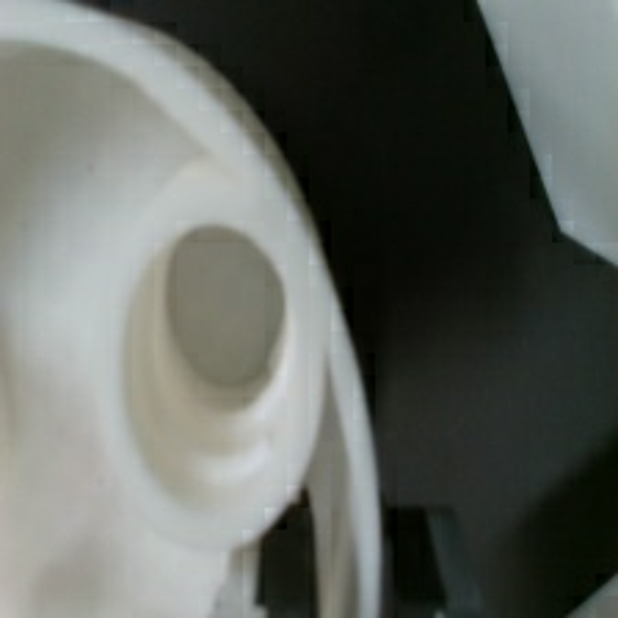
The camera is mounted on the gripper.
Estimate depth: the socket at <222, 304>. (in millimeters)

around 72 mm

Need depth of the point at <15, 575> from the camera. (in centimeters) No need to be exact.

around 8 cm

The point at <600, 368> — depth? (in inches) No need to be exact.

around 4 in

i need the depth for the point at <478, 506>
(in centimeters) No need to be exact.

around 10 cm

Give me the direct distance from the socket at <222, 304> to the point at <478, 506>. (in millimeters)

around 69 mm

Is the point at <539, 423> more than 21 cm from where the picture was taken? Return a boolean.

false

